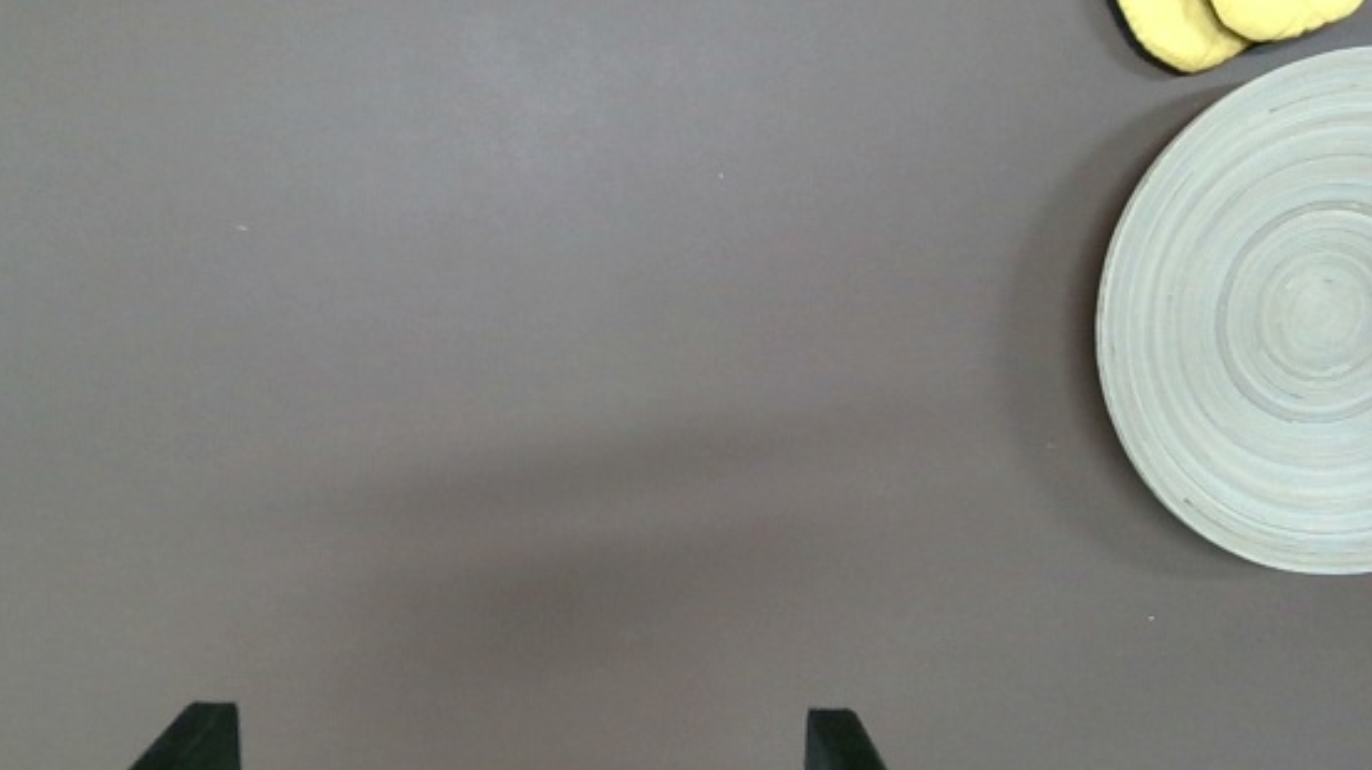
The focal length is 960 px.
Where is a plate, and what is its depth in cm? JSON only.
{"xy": [1237, 273], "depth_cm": 55.5}
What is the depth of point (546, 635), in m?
0.589
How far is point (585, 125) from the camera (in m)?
0.549
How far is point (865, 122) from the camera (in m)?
0.552
